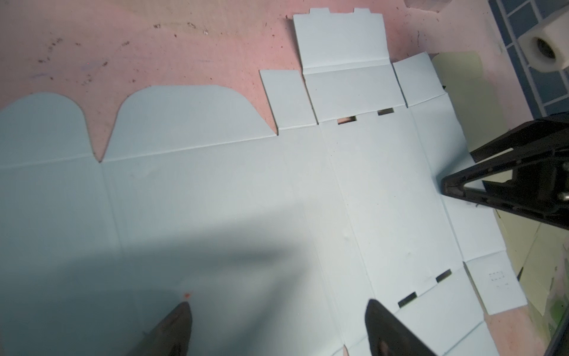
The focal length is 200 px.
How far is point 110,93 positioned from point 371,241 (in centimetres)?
19.3

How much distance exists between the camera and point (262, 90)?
146mm

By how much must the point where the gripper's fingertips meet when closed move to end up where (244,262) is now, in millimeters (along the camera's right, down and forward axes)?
(-18, -14, 23)

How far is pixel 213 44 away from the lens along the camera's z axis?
137 millimetres

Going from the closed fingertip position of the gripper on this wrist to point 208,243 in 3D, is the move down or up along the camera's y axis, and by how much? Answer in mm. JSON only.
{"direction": "up", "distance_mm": 26}

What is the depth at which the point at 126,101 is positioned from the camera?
10.8 cm

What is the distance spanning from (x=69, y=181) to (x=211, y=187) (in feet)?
0.206

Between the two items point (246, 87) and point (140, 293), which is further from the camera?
point (246, 87)

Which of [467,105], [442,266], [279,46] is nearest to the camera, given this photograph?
[279,46]

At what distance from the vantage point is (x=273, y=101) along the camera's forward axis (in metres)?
0.148

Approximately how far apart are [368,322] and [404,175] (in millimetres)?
149

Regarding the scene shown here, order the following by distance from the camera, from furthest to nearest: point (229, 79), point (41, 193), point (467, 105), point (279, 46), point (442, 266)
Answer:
1. point (467, 105)
2. point (442, 266)
3. point (279, 46)
4. point (229, 79)
5. point (41, 193)

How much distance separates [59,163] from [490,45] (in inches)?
25.87

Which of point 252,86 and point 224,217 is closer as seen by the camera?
point 224,217

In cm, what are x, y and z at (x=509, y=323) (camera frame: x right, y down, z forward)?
(26.2, 13.4, 22.3)

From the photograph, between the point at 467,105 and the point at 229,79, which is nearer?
the point at 229,79

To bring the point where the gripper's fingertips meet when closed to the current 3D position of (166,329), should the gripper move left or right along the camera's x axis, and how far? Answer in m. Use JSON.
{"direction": "left", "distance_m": 0.041}

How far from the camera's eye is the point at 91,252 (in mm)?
90

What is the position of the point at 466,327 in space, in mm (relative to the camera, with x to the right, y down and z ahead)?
(179, 116, 187)

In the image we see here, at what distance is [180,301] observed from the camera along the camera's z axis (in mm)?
100

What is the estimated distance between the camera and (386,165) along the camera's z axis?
0.604ft

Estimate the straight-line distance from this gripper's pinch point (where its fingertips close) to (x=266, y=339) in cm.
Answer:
3.3

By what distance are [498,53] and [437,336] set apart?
548mm

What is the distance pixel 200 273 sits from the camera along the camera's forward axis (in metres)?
0.107

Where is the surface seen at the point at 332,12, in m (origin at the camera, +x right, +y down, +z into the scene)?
(0.055, -0.169, 0.198)

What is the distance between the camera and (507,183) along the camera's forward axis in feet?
0.581
